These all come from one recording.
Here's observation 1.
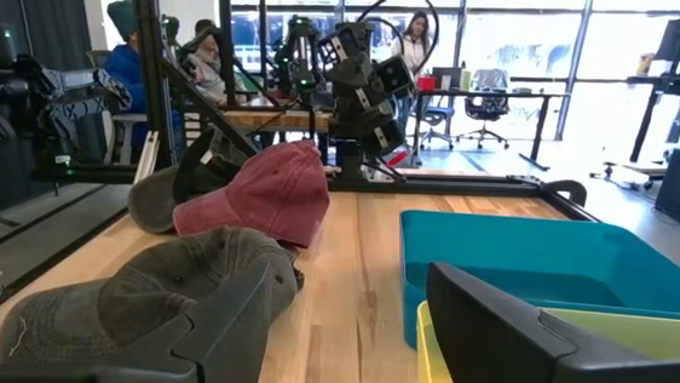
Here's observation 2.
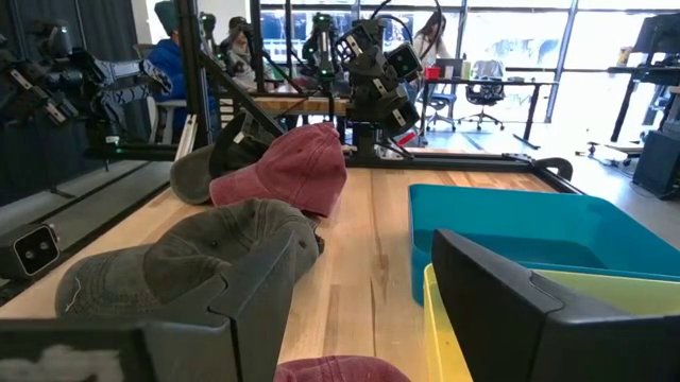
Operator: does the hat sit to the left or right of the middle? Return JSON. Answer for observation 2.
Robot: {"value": "left"}
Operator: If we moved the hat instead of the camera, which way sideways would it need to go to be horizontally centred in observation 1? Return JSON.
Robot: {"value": "right"}
